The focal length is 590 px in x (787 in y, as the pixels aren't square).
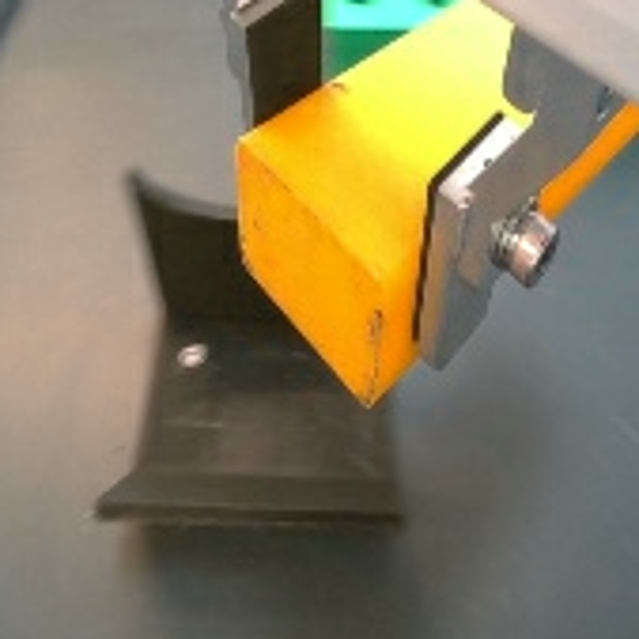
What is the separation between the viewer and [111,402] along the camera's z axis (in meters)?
0.291

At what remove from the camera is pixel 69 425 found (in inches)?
11.25

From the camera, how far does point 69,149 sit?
1.255 ft

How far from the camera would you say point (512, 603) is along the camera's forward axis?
0.792 ft

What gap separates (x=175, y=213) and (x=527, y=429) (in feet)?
0.596

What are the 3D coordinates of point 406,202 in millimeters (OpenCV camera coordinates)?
(20, -20, 135)

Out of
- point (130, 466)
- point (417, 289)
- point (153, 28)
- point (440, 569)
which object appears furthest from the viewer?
point (153, 28)

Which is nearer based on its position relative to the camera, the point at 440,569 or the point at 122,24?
the point at 440,569

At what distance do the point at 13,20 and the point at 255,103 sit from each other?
0.389 metres

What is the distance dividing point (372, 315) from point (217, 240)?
0.161 metres

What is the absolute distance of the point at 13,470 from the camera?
27.4 centimetres

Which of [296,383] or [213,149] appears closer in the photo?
[296,383]

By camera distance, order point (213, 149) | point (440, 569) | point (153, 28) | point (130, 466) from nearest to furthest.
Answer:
point (440, 569) → point (130, 466) → point (213, 149) → point (153, 28)

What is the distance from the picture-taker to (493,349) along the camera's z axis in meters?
0.304

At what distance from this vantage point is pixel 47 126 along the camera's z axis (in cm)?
39.4

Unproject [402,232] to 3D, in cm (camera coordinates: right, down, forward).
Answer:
(1.8, -1.4, 13.0)

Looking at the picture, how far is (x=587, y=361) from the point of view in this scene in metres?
0.299

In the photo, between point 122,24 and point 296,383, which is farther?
point 122,24

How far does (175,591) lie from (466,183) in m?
0.193

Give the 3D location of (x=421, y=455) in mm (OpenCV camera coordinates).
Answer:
(48, 48, 275)

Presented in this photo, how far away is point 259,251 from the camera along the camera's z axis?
0.156 meters

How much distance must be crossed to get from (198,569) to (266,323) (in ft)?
0.324

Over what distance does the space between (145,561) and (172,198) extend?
120 mm
